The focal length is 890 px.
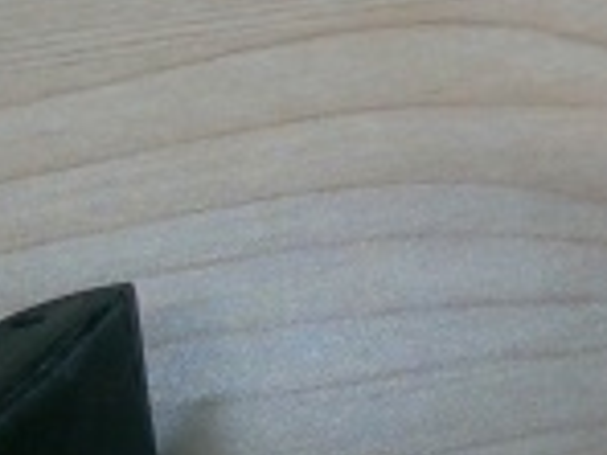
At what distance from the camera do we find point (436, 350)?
109 mm

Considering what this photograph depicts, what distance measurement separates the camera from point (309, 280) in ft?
0.37

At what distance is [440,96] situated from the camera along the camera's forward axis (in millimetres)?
123

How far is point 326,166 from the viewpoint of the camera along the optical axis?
121mm

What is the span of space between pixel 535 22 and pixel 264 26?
0.128ft

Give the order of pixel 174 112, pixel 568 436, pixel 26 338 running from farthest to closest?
pixel 174 112, pixel 568 436, pixel 26 338

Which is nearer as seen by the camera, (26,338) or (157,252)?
(26,338)

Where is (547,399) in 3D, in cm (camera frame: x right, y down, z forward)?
(3.0, 2.1, 10.5)

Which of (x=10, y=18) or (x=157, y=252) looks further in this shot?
(x=10, y=18)

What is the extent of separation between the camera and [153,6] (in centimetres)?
14.0

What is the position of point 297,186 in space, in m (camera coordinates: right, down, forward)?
(0.000, -0.005, 0.120)

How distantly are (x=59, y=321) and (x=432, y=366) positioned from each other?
0.04 meters

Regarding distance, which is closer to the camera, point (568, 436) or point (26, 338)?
point (26, 338)

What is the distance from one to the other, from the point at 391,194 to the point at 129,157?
0.04 meters

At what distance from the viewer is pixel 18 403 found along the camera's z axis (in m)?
0.07

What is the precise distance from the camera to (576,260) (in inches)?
4.30

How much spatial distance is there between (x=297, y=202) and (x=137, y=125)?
26mm

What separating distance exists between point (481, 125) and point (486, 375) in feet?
0.11

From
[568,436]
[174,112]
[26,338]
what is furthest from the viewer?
[174,112]

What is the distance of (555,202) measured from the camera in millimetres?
112

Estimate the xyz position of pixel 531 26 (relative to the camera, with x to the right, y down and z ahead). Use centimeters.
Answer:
(3.3, -2.9, 12.6)

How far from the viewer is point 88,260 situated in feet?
0.40
